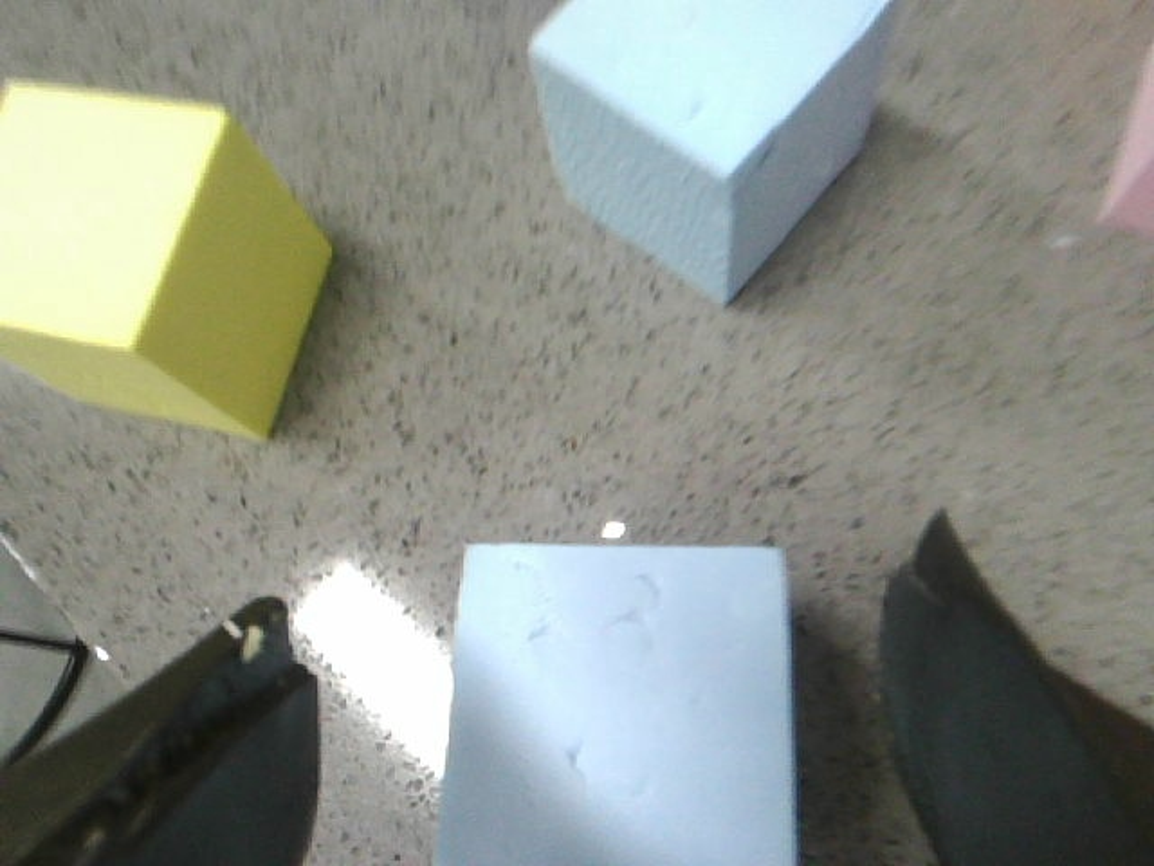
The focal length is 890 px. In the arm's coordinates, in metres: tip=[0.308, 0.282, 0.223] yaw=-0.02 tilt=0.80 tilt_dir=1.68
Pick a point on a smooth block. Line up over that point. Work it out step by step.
Smooth block: at (622, 706)
Going straight down, the gripper lands at: (623, 693)
Error right in the picture ≈ 0.000 m
Error up in the picture ≈ -0.002 m
Picture right, in the arm's axes = (cos(yaw), sin(yaw)) = (cos(-0.02), sin(-0.02)) = (1.000, -0.020)
Picture up, in the arm's axes = (-sin(yaw), cos(yaw)) = (0.020, 1.000)
Move = error right × picture right + error up × picture up = 0.000 × (1.000, -0.020) + (-0.002) × (0.020, 1.000) = (0.000, -0.002) m
Goal = tip + move = (0.308, 0.282) + (0.000, -0.002) = (0.308, 0.280) m
Length of the move = √(0.000² + (-0.002)²) = 0.002 m
Lined up before the move (within 0.02 m)? 0.002 < 0.02, so yes
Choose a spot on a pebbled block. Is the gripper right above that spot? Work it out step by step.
Pebbled block: at (713, 118)
Going straight down, the gripper lands at: (623, 693)
Error right in the picture ≈ 0.024 m
Error up in the picture ≈ 0.114 m
Picture right, in the arm's axes = (cos(yaw), sin(yaw)) = (cos(-0.02), sin(-0.02)) = (1.000, -0.020)
Picture up, in the arm's axes = (-sin(yaw), cos(yaw)) = (0.020, 1.000)
Move = error right × picture right + error up × picture up = 0.024 × (1.000, -0.020) + 0.114 × (0.020, 1.000) = (0.026, 0.114) m
Goal = tip + move = (0.308, 0.282) + (0.026, 0.114) = (0.334, 0.396) m
Length of the move = √(0.026² + 0.114²) = 0.117 m
Lined up (within 0.02 m)? 0.117 ≥ 0.02, so no
